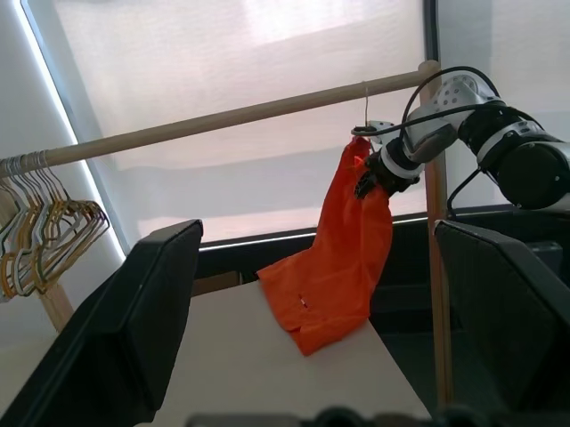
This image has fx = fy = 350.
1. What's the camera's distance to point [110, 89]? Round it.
Roughly 106cm
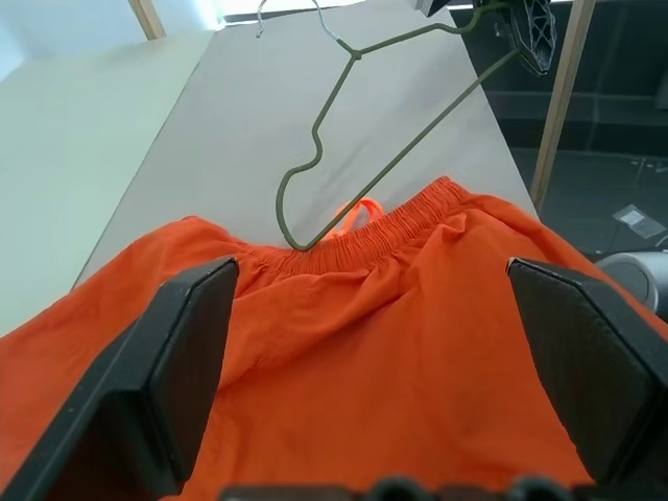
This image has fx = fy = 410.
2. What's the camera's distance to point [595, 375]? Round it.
Roughly 7cm
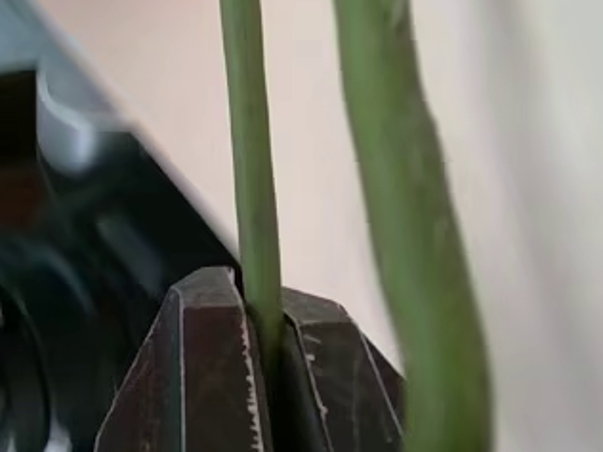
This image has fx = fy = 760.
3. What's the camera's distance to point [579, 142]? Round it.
Roughly 13cm
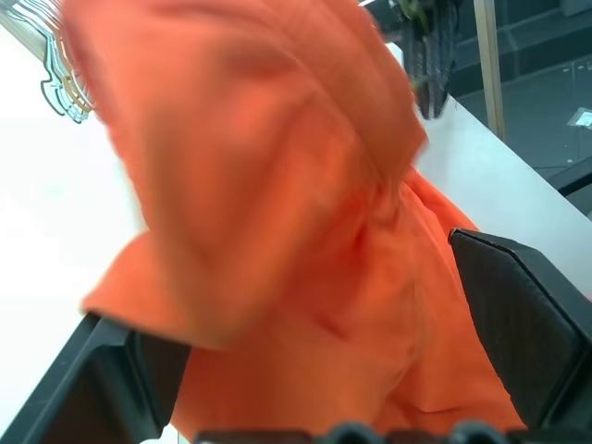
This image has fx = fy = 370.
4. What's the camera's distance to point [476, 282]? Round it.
Roughly 9cm
